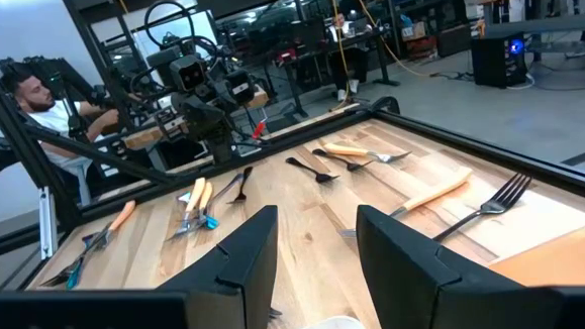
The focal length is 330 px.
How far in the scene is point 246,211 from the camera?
1.640 feet

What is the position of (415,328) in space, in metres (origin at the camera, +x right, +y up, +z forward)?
(0.026, -0.035, 0.070)

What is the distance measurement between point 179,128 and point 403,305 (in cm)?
53.5

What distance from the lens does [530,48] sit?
3078mm

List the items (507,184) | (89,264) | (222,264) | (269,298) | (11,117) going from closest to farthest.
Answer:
(222,264)
(269,298)
(507,184)
(89,264)
(11,117)

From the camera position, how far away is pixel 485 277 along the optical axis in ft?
0.206

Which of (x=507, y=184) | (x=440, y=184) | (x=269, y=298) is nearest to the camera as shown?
(x=269, y=298)

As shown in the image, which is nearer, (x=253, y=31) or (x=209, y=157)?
(x=209, y=157)

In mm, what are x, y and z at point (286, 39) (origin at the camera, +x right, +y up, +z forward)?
(-61, 1262, 3339)

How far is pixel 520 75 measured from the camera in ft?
9.570

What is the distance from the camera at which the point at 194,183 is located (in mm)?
709

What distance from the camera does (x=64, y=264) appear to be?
1.759 ft

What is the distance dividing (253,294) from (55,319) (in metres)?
0.037

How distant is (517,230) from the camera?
0.301 metres

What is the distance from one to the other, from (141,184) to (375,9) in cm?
361.6

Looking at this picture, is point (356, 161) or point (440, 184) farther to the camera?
point (356, 161)

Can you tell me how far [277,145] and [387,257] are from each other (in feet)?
2.044

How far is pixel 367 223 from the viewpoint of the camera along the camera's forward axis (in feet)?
0.318

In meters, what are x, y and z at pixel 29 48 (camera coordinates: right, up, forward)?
(-1.824, 0.803, 2.274)

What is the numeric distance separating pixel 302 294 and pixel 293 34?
10.962 ft

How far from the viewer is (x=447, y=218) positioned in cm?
34.6

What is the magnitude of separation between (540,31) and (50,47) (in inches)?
154.72

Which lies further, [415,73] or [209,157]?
[415,73]
